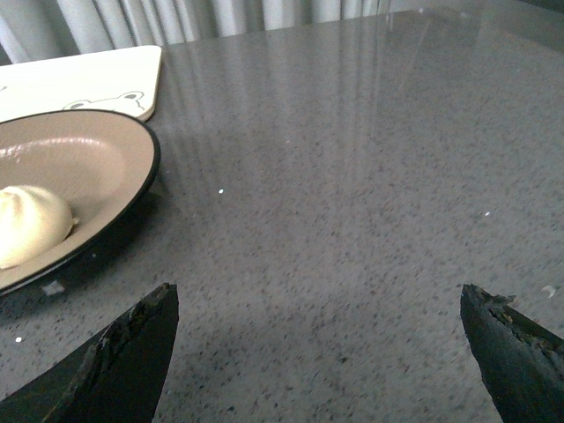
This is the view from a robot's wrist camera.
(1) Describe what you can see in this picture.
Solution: A round dish holding a cream-coloured, bun-like item sits at the left of a dark speckled surface, with a flat white object behind it and two dark gripper fingers in the foreground.
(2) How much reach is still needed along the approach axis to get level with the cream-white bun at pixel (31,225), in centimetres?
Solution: about 9.7 centimetres
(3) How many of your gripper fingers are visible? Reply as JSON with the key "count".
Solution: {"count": 2}
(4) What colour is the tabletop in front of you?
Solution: Dark grey with light speckles
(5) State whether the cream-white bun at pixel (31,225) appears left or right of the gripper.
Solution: left
